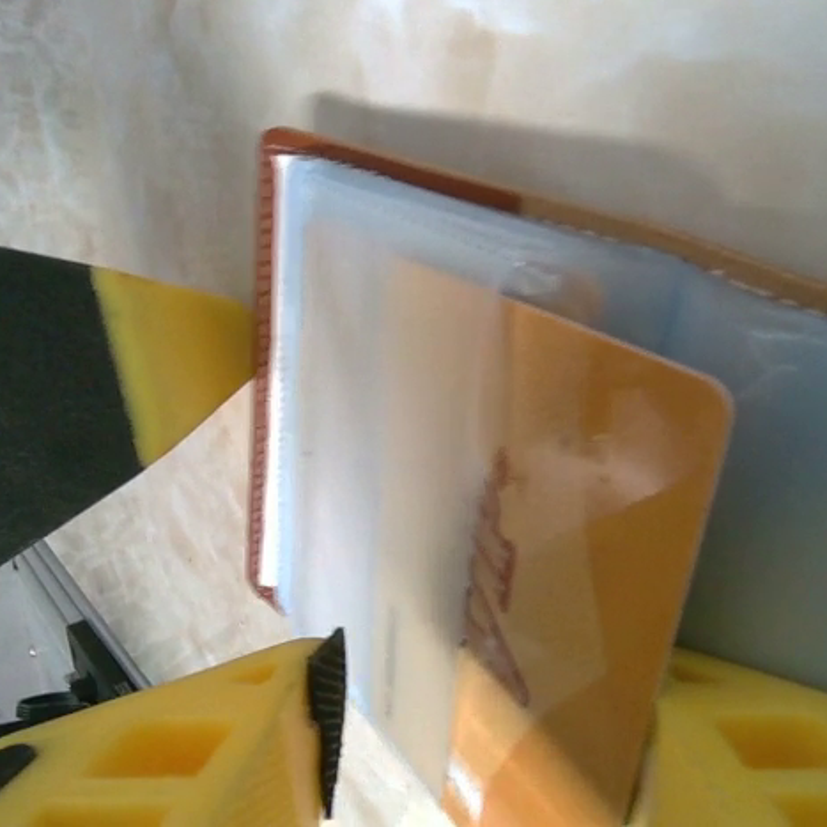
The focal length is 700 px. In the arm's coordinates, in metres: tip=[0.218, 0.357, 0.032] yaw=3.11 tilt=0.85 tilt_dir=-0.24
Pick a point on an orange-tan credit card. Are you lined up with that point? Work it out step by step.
Orange-tan credit card: at (613, 510)
Spot straight below the gripper: (490, 663)
Gap right in the picture ≈ 0.016 m
Gap up in the picture ≈ 0.028 m
Picture right, in the arm's axes = (cos(yaw), sin(yaw)) = (cos(3.11), sin(3.11)) = (-1.000, 0.032)
Picture up, in the arm's axes = (-sin(yaw), cos(yaw)) = (-0.032, -1.000)
Move = gap right × picture right + gap up × picture up = 0.016 × (-1.000, 0.032) + 0.028 × (-0.032, -1.000) = (-0.017, -0.027) m
Goal = tip + move = (0.218, 0.357) + (-0.017, -0.027) = (0.201, 0.330) m
Length of the move = √((-0.017)² + (-0.027)²) = 0.032 m
Lined up (within 0.02 m)? 0.032 ≥ 0.02, so no
